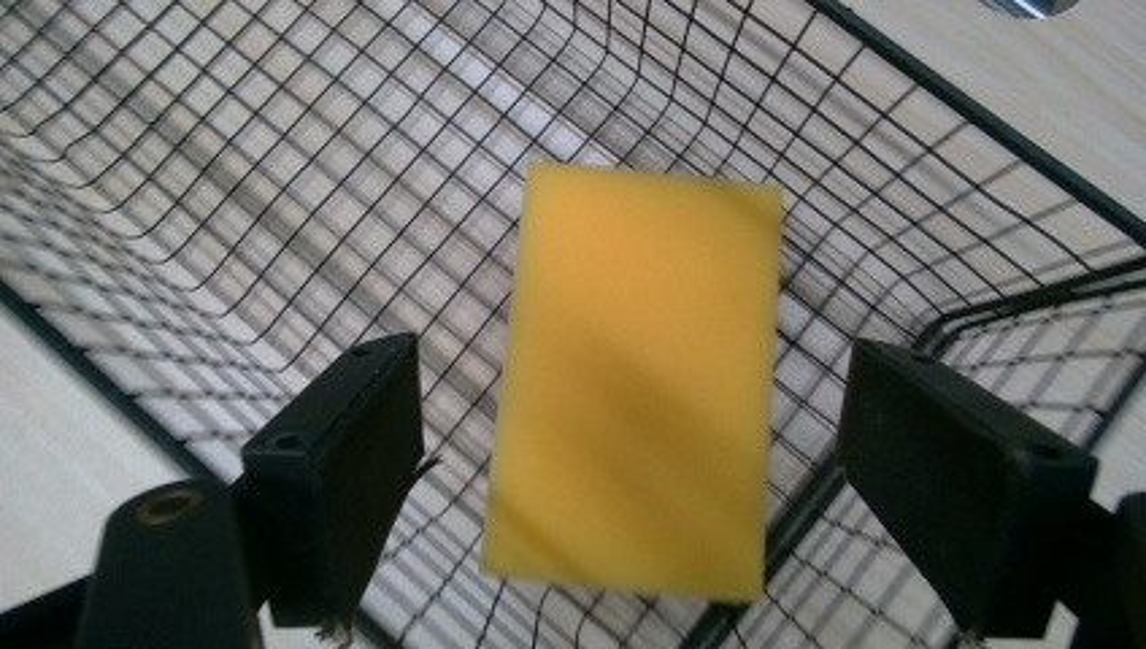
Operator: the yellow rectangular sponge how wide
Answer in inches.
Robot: About 2.7 inches, judging by the image.
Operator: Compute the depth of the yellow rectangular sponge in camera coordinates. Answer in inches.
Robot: Maybe 5.7 inches.
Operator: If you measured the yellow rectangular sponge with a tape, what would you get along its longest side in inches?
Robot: Roughly 4.1 inches at its longest.
